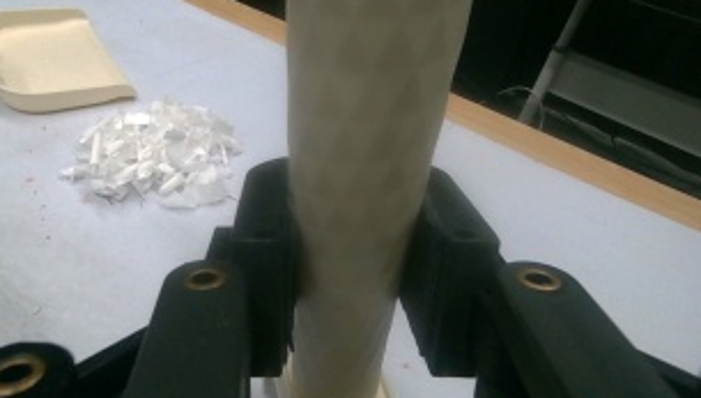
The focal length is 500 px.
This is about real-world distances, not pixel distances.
- Pixel (260, 95) and pixel (191, 136): distance? Round it.
- approximately 11 centimetres
- If I'm looking through this camera, how far away is pixel (208, 148)? Round it.
- approximately 37 centimetres
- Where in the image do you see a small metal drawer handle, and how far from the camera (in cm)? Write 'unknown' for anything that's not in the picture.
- unknown
- If I'm looking through this camera, how far away is the scraps? Round it. Write 'unknown' for anything that's not in the picture.
- approximately 35 centimetres
